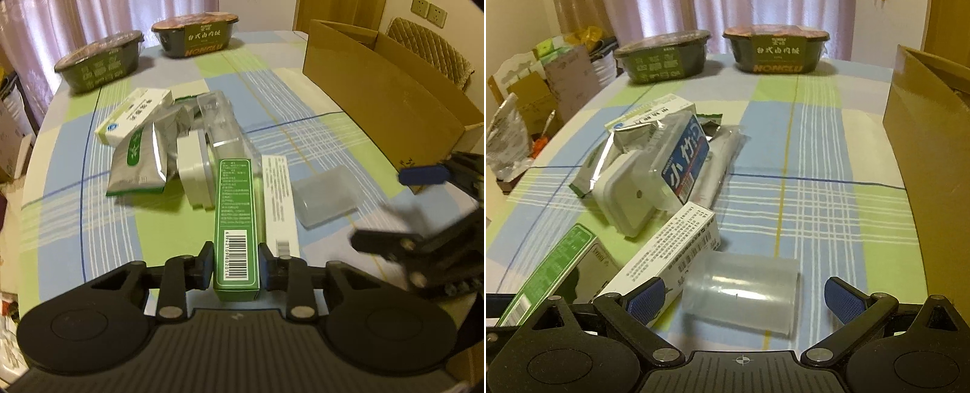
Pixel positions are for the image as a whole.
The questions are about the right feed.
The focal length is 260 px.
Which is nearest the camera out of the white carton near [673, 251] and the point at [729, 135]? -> The white carton near [673, 251]
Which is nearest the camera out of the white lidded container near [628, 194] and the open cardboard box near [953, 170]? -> The open cardboard box
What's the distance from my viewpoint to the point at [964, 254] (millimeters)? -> Around 118 mm
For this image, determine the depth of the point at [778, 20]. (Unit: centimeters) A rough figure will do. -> Around 120 cm
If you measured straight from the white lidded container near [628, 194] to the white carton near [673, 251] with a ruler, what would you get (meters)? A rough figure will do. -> Around 0.07 m
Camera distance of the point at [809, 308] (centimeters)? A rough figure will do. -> Around 17 cm
